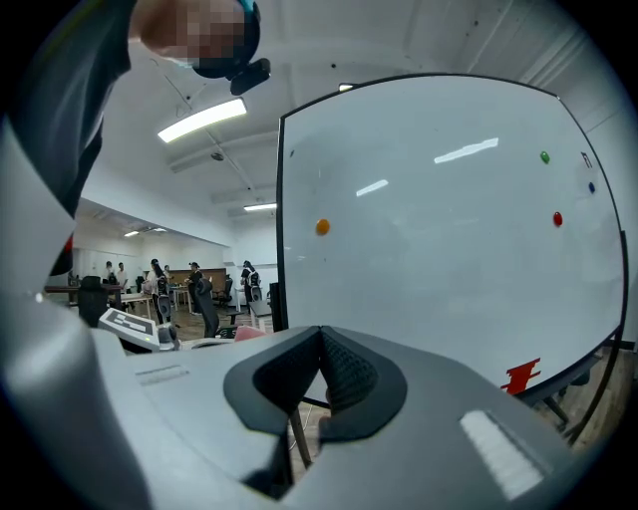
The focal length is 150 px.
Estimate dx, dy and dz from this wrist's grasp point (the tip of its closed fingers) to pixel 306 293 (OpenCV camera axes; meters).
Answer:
(-0.022, 0.040, 0.231)

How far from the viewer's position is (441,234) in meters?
0.23

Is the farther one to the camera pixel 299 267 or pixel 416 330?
pixel 299 267

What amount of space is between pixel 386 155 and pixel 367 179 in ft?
0.24

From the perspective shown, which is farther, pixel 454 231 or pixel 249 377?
pixel 454 231

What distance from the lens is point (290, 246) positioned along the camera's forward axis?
36.4 centimetres

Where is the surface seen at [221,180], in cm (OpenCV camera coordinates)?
(-240.2, -178.3, 314.6)

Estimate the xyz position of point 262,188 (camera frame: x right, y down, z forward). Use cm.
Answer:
(-152.0, -173.2, 375.4)

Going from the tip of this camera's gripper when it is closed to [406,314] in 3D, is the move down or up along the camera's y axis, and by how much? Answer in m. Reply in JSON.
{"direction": "down", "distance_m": 0.062}

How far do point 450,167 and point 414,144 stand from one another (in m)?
0.09

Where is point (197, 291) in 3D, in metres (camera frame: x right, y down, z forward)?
(-1.372, 0.438, 1.414)

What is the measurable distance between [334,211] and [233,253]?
16.775ft

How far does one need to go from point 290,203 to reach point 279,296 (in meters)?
0.24

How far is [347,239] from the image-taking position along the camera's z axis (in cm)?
30.8

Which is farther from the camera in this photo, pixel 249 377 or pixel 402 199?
pixel 402 199

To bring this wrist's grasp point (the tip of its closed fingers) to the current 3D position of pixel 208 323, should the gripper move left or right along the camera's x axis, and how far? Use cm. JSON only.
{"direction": "left", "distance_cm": 121.7}

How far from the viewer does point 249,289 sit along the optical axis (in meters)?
3.44

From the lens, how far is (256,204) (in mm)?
3915

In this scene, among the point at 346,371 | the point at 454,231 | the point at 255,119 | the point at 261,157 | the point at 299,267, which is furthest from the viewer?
the point at 261,157

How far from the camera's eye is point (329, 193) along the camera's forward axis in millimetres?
333

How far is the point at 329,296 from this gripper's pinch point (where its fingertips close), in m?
0.21

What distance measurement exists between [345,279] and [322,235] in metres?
0.11

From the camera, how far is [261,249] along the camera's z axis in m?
4.39

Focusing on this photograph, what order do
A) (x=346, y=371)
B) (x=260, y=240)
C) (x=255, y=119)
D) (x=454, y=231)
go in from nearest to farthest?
(x=346, y=371) → (x=454, y=231) → (x=255, y=119) → (x=260, y=240)

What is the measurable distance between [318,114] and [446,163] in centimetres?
38.3

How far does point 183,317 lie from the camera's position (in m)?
2.90

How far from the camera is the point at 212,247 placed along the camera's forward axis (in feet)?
14.30
